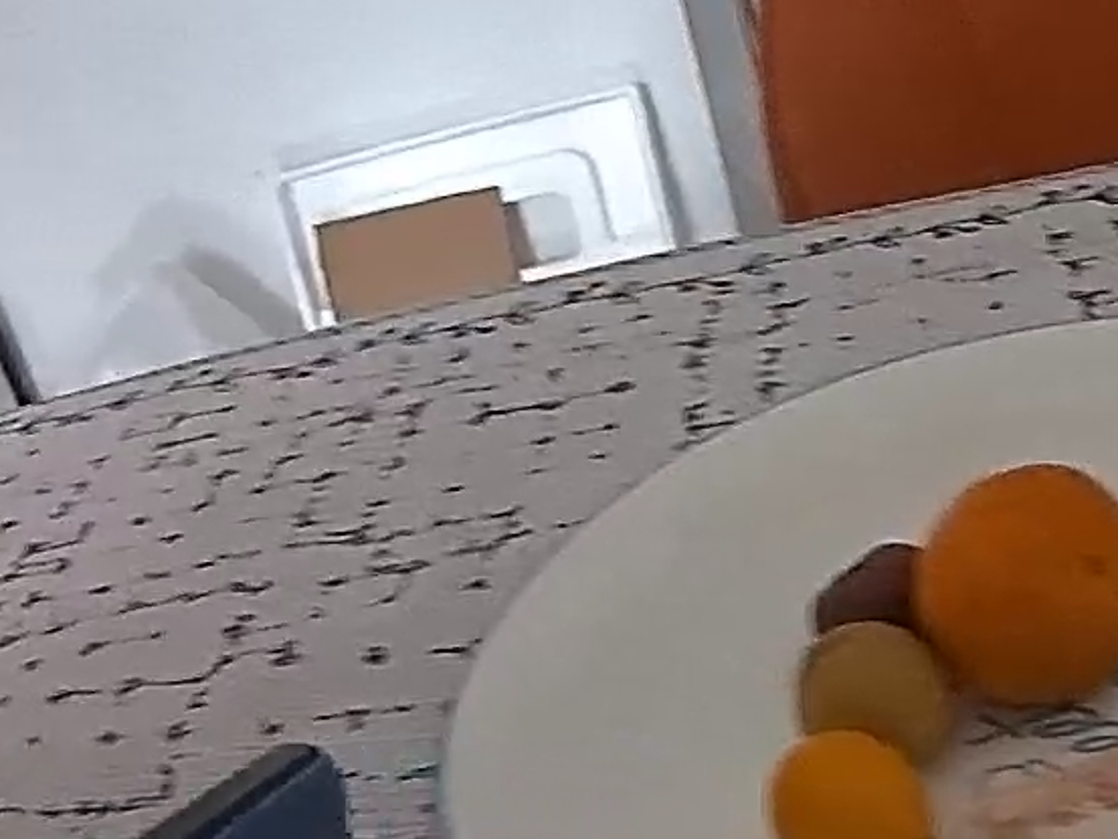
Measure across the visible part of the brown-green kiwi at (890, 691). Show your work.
Real size ~ 2.7 cm
Opposite edges: (802, 666), (957, 711)
Size in the image = sqrt((957 - 802)**2 + (711 - 666)**2) = 161 px
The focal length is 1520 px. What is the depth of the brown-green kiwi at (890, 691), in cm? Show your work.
Distance from the camera = focal length * real size / size in the image = 1520 * 2.7 / 161 = 25.5 cm
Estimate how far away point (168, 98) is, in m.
1.74
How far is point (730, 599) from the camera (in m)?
0.29
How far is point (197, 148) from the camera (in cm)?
176.3
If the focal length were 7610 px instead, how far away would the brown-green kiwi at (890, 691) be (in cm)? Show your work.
Distance from the camera = focal length * real size / size in the image = 7610 * 2.7 / 161 = 127.6 cm
